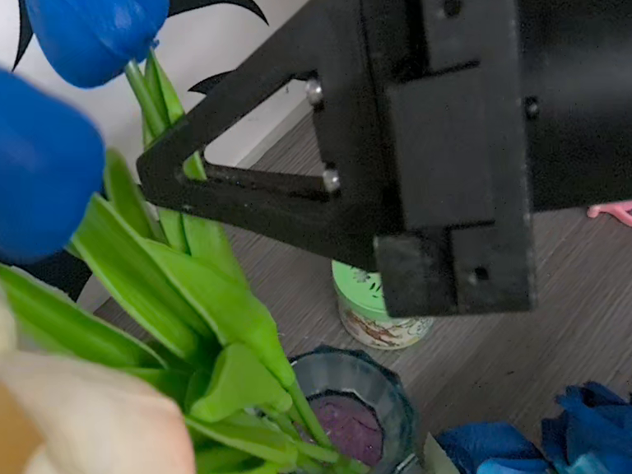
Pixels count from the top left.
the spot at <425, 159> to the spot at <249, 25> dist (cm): 39.9
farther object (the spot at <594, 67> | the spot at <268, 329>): spot at <268, 329>
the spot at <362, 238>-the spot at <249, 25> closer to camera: spot at <362, 238>
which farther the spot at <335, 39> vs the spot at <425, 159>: spot at <335, 39>
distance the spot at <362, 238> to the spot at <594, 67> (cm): 5.4
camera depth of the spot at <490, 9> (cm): 10.4
